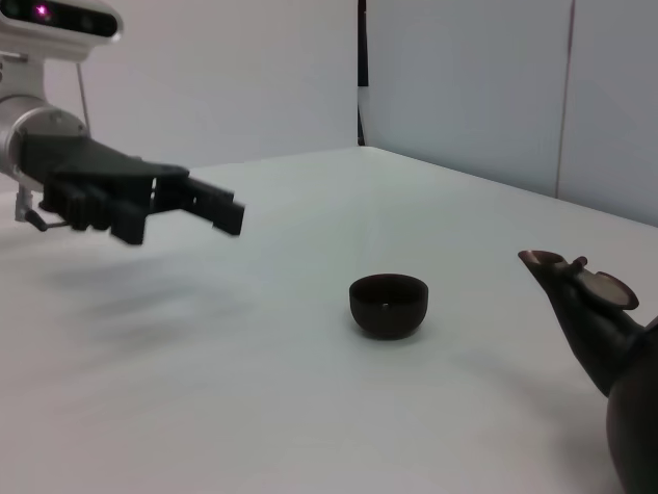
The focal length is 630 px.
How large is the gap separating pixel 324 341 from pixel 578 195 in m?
0.41

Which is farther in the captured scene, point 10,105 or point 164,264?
point 164,264

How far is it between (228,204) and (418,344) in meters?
0.15

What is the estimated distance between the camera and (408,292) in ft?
1.34

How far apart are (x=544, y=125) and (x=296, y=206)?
28.9cm

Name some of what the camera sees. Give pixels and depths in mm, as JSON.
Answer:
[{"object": "spout", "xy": [577, 293], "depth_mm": 269}, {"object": "teacup", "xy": [389, 303], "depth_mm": 414}]

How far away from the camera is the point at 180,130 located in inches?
33.32

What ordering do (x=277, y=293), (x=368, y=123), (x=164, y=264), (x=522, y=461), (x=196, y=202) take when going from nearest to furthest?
1. (x=522, y=461)
2. (x=196, y=202)
3. (x=277, y=293)
4. (x=164, y=264)
5. (x=368, y=123)

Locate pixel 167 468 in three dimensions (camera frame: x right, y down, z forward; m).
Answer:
(-0.073, 0.101, 0.289)

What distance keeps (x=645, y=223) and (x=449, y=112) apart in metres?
0.31

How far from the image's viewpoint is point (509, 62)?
723 mm

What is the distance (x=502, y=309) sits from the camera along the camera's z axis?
1.430 feet

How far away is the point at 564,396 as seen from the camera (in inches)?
13.19

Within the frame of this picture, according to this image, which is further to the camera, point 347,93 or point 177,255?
point 347,93

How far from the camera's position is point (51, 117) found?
0.41 metres

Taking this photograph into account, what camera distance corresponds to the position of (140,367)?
14.71 inches

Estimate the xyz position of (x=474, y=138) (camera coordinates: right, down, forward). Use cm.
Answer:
(18.6, -13.8, 80.6)

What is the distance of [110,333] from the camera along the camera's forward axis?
41.7 cm
